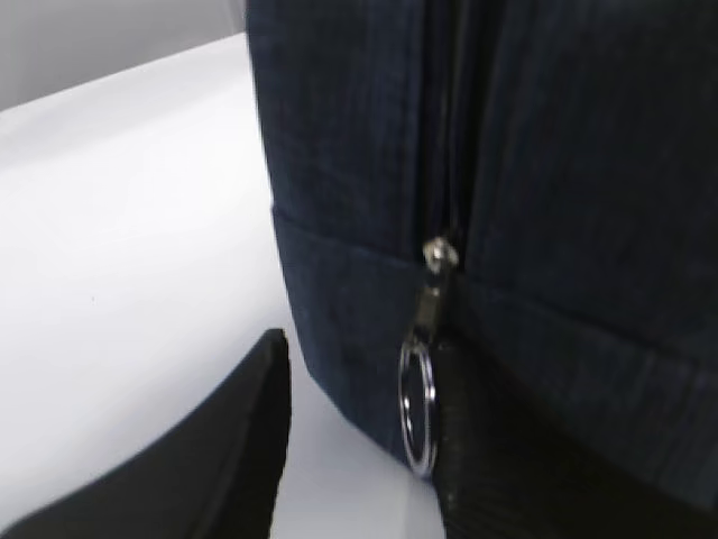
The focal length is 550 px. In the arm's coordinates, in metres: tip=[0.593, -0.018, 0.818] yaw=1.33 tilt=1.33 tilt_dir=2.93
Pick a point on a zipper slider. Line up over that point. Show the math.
Zipper slider: pixel (412, 358)
Going straight down, the gripper lands at: (378, 505)
Offset right in the image ≈ 0.013 m
Offset up in the image ≈ -0.001 m
Image right, in the arm's axes = (cos(yaw), sin(yaw)) = (cos(1.33), sin(1.33)) = (0.238, 0.971)
Image up, in the arm's axes = (-sin(yaw), cos(yaw)) = (-0.971, 0.238)
Move = offset right × image right + offset up × image up = 0.013 × (0.238, 0.971) + (-0.001) × (-0.971, 0.238) = (0.004, 0.012) m
Target = tip + move = (0.593, -0.018) + (0.004, 0.012) = (0.597, -0.006) m
Length of the move = √(0.004² + 0.012²) = 0.013 m
Lined up before the move (within 0.02 m)? 0.013 < 0.02, so yes
